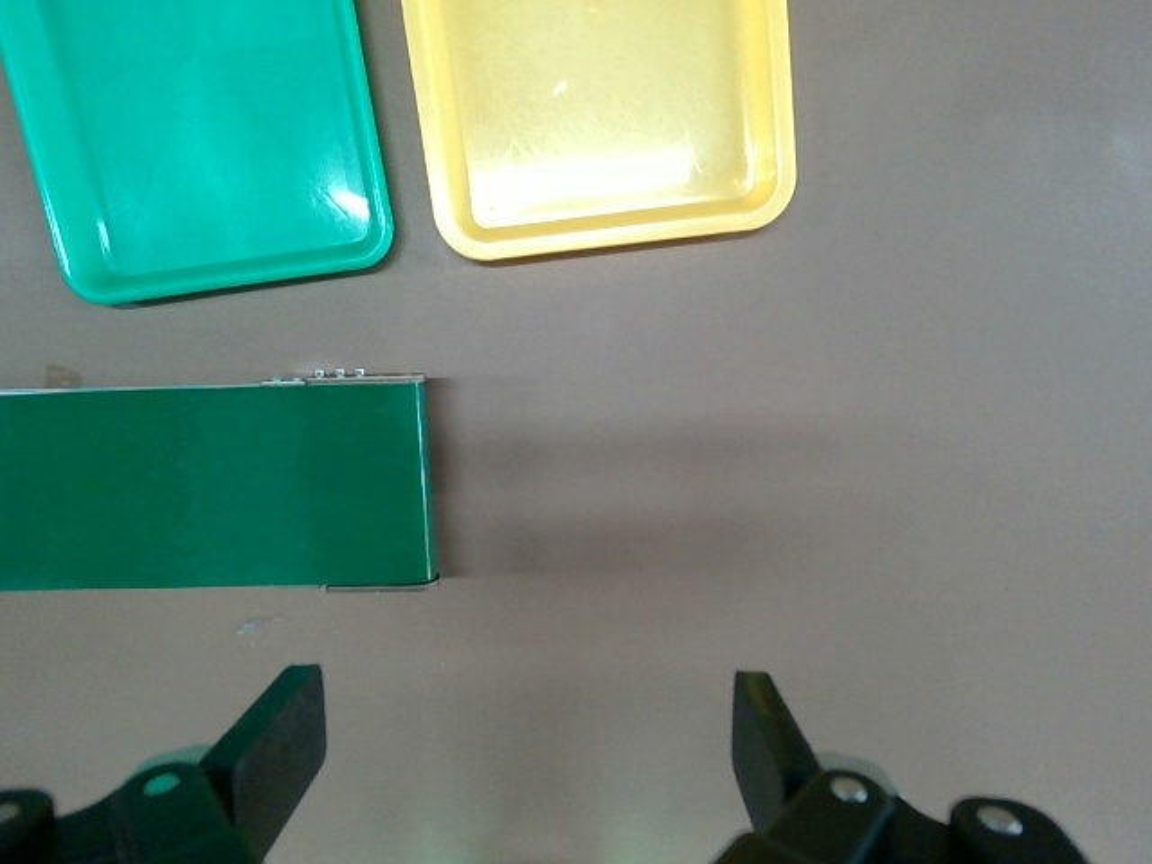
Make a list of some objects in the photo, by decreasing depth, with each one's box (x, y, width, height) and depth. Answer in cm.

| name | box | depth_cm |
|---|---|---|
| green plastic tray | [0, 0, 394, 304] | 52.0 |
| yellow plastic tray | [403, 0, 393, 259] | 51.4 |
| green plastic tray | [0, 376, 437, 214] | 50.0 |

